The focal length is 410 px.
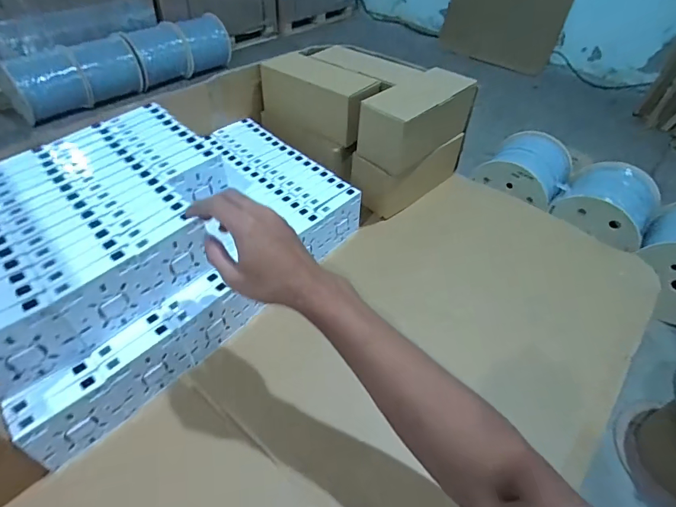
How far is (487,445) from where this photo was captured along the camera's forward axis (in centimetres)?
31.8

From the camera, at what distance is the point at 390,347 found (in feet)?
1.152

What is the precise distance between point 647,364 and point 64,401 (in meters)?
1.762

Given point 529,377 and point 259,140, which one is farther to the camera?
point 259,140

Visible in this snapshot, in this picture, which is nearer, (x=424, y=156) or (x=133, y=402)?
(x=133, y=402)

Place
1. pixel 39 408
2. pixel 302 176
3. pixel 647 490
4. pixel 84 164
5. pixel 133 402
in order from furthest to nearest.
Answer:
pixel 647 490
pixel 302 176
pixel 84 164
pixel 133 402
pixel 39 408

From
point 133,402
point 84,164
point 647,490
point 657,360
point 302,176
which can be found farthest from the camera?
point 657,360

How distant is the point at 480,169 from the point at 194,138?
4.829 feet

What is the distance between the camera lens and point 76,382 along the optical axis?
1.387ft

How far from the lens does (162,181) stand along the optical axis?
52.6 cm

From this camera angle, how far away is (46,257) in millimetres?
426

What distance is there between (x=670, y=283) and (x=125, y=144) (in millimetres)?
1811

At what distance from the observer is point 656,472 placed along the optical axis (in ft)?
3.867

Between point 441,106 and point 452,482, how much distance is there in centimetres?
54.0

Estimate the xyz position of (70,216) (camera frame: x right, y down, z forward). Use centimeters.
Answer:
(-31.0, -4.3, 47.2)

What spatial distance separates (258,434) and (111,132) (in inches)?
18.57

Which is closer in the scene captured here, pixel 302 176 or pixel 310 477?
pixel 310 477

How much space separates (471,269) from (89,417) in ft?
1.870

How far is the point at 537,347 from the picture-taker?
1.943ft

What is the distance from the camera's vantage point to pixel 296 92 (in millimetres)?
754

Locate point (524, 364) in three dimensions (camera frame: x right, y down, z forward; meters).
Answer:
(0.276, 0.164, 0.600)

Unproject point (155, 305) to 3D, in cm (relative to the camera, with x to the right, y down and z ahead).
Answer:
(-22.1, 6.3, 49.1)

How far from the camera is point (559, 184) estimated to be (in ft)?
5.533
